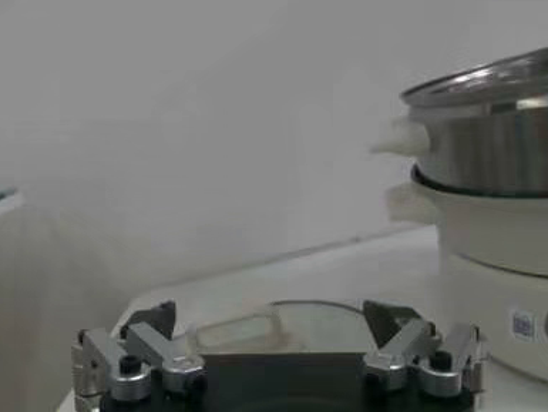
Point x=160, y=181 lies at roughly 72.3cm from the camera.
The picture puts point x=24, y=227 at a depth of 74.6cm.
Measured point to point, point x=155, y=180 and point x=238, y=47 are 23.6cm apart.
